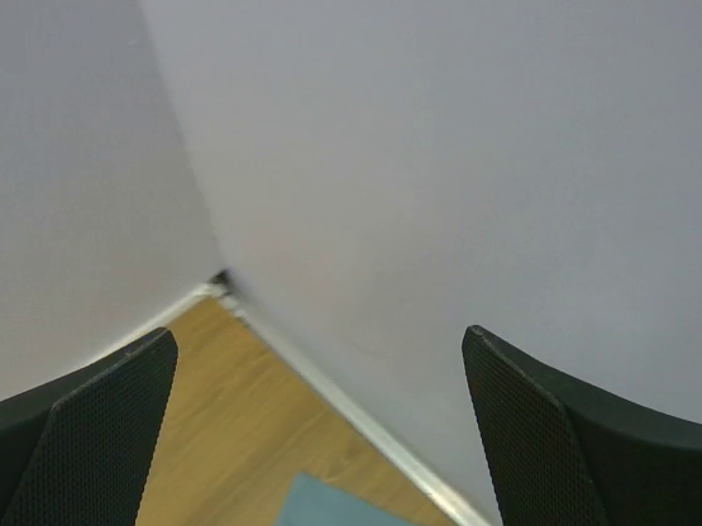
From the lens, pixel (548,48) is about 20.9 cm away.
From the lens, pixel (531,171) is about 24.7 cm away.
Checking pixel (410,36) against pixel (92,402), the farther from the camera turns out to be pixel (410,36).
